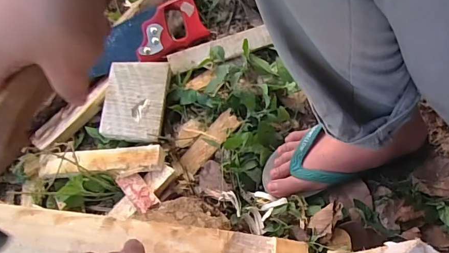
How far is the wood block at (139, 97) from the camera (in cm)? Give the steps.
Opposite edges: (134, 62), (134, 142)
True size ≈ 13.3 cm
Size in the image = 142 − 62 = 80 px
Focal length ≈ 370 px
Depth = focal length × true size / size in the image = 370 × 13.3 / 80 = 61.5 cm
